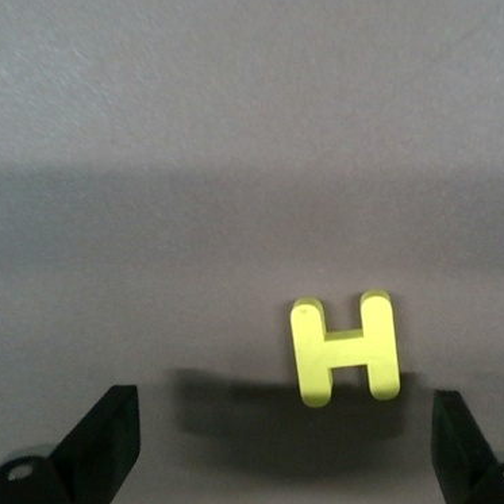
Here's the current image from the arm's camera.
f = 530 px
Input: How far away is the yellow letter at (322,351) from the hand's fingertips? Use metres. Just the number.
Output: 0.029
